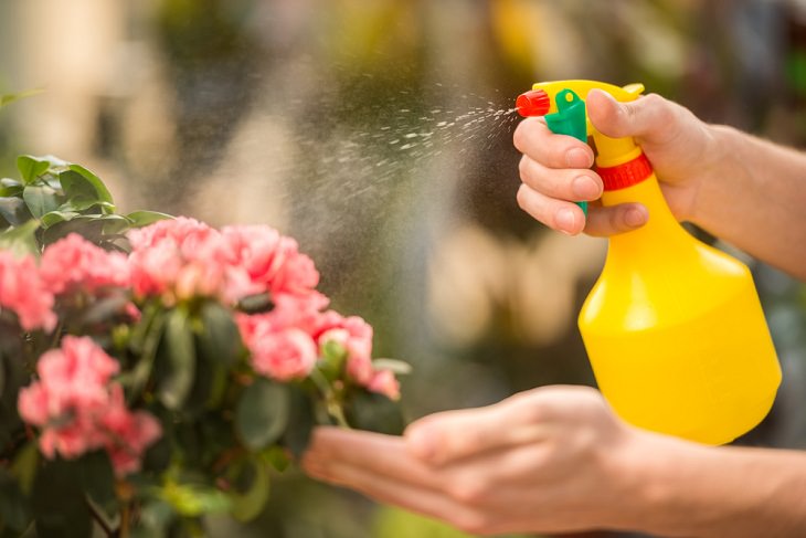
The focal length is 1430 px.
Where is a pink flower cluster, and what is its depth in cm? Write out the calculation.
Position in the image: (245, 275)
Endpoints: (133, 231), (398, 386)
Span in the image = √((398 - 133)² + (386 - 231)²) = 307 px
Physical span ≈ 16.4 cm
Distance from the camera = focal length × physical span / span in the image = 1430 × 16.4 / 307 = 76.4 cm
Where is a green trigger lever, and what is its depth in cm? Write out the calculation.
Position in the image: (570, 122)
Endpoints: (564, 90), (585, 215)
Span in the image = √((585 - 564)² + (215 - 90)²) = 127 px
Physical span ≈ 8.3 cm
Distance from the camera = focal length × physical span / span in the image = 1430 × 8.3 / 127 = 93.5 cm
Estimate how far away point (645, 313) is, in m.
0.908
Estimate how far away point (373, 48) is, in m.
1.387
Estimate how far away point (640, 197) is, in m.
0.936
